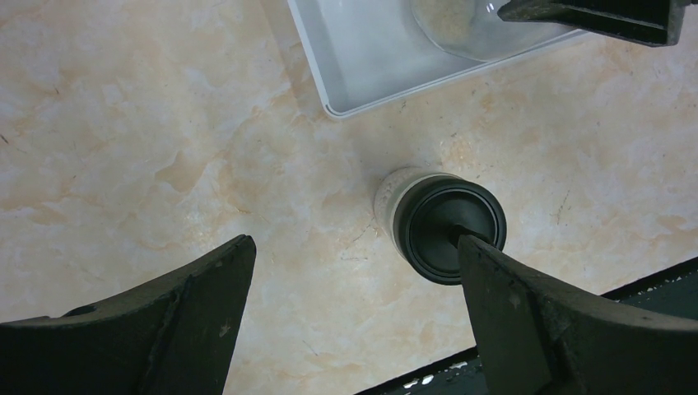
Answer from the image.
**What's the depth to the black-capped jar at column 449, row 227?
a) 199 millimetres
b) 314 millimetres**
a)

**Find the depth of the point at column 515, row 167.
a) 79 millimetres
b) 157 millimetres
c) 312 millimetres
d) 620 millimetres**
c)

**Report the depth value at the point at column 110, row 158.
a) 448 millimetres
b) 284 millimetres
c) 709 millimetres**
b)

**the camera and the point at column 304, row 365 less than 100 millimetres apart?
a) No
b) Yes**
a)

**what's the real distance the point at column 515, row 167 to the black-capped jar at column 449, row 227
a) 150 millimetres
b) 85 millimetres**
a)

